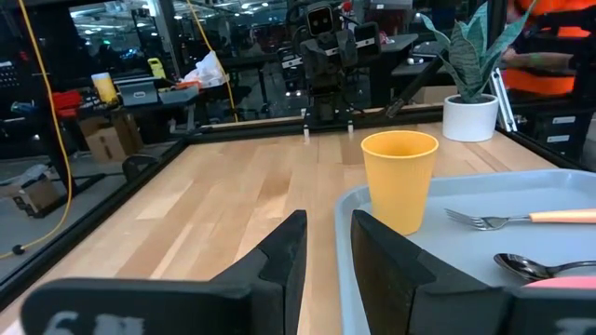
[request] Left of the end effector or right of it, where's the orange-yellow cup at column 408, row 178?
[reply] Right
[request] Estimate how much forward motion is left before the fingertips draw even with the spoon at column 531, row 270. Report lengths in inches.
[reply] About 5.7 inches
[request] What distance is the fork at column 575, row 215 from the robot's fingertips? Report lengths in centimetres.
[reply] About 40.0 centimetres
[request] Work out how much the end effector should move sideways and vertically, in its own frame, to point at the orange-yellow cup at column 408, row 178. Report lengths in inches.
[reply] 4.2 inches to the right, then 2.5 inches down
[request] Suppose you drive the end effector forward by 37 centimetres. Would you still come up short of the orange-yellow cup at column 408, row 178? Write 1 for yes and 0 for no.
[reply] 0
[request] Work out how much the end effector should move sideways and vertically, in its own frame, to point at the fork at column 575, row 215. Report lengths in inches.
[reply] 12.4 inches to the right, then 4.5 inches down
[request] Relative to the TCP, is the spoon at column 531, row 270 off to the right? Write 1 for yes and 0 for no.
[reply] 1
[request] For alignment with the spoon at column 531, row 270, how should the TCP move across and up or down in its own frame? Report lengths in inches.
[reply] 8.5 inches to the right, then 5.4 inches down
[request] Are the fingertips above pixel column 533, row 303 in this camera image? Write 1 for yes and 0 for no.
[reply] 1
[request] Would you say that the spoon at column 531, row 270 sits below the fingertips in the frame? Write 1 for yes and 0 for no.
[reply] 1
